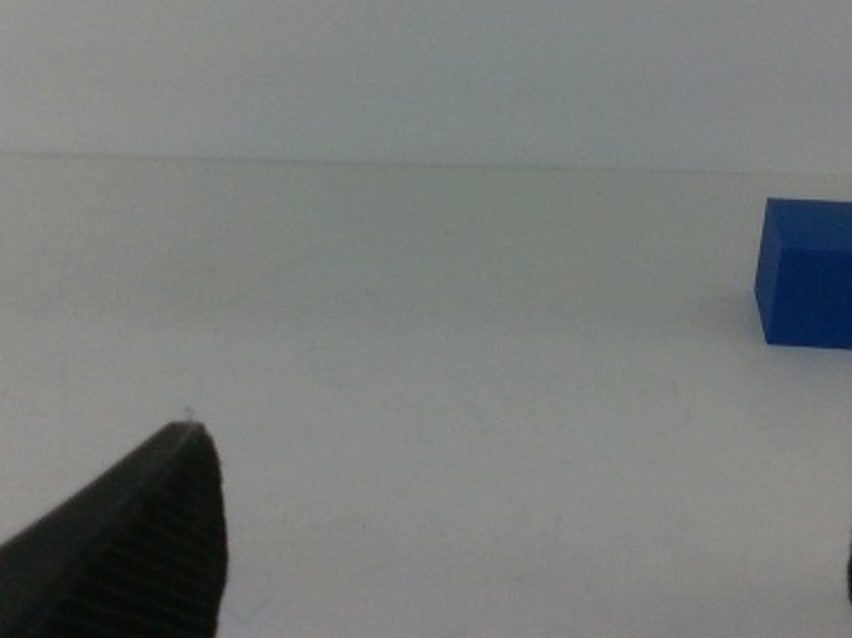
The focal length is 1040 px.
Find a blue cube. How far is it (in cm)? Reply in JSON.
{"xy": [830, 246], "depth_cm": 45.2}
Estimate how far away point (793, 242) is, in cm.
45.6
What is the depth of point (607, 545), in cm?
36.5
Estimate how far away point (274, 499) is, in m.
0.381
